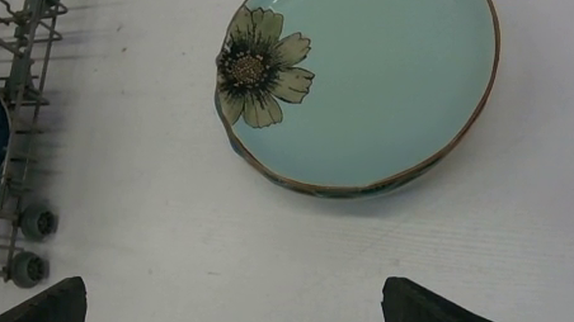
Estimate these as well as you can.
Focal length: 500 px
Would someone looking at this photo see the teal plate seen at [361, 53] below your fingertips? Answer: No.
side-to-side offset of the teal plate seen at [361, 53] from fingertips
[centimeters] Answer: Right by 9.4 centimeters.
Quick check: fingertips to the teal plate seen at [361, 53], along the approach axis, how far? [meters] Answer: About 0.246 meters.
